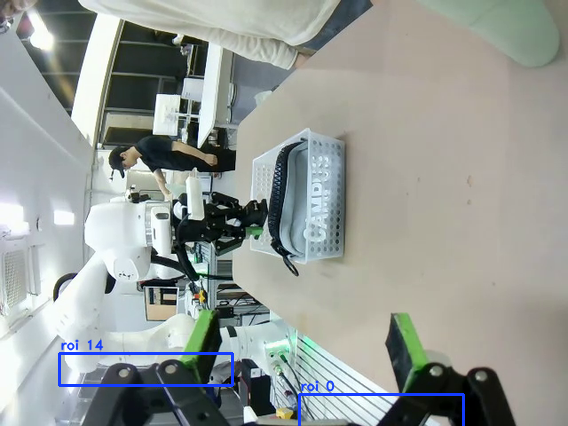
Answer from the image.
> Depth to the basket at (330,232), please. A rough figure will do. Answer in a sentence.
Looking through the camera, the basket at (330,232) is about 523 mm away.
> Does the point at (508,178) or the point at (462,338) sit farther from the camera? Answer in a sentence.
Of the two, the point at (508,178) and the point at (462,338), the farther is the point at (462,338).
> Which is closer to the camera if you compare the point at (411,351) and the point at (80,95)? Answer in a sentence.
Of the point at (80,95) and the point at (411,351), the one nearer the lens is the point at (411,351).
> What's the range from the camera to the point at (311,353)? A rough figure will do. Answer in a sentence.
The distance from the camera to the point at (311,353) comes out to 823 mm.
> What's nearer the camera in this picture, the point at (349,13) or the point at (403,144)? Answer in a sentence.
Of the point at (349,13) and the point at (403,144), the camera is closer to the point at (403,144).
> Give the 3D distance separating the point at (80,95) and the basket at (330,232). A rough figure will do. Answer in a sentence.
A string stretched from the point at (80,95) to the basket at (330,232) would measure 5421 mm.
